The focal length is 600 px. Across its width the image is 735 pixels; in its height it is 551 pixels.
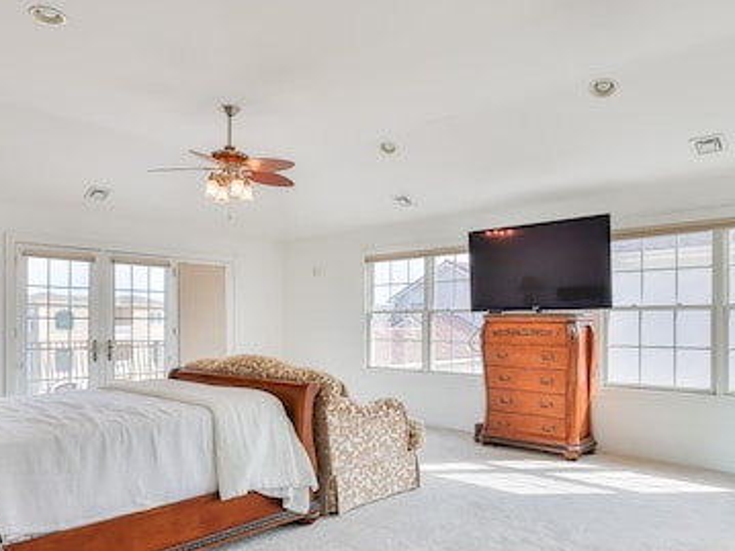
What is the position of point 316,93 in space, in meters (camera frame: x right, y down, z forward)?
(-0.35, -1.25, 4.25)

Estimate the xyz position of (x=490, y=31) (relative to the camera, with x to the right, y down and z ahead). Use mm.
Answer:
(674, -1323, 3404)

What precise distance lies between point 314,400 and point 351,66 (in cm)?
208

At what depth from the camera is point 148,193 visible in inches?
246

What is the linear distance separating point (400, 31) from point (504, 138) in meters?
1.85

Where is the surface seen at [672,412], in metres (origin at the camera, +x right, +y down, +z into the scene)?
(2.53, 1.15, 4.92)

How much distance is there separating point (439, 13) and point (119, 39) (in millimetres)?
1790

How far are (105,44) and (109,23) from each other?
0.89 ft

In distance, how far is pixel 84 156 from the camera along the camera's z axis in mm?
5396

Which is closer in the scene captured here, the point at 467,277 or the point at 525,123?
the point at 525,123

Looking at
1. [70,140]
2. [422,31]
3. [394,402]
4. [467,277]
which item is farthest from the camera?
[467,277]

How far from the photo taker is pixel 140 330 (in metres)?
6.66

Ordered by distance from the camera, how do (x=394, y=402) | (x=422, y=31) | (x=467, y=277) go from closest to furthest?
(x=422, y=31) → (x=394, y=402) → (x=467, y=277)

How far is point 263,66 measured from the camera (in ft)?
12.5

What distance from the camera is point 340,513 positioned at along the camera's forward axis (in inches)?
142

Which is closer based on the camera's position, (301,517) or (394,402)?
(301,517)

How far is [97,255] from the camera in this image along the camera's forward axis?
20.8 ft

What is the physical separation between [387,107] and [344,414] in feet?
7.50

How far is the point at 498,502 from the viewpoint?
3.83m

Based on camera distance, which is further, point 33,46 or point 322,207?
point 322,207

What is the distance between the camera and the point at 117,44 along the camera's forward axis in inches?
139

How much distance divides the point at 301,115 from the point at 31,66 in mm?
1812

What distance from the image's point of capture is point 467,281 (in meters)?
6.50
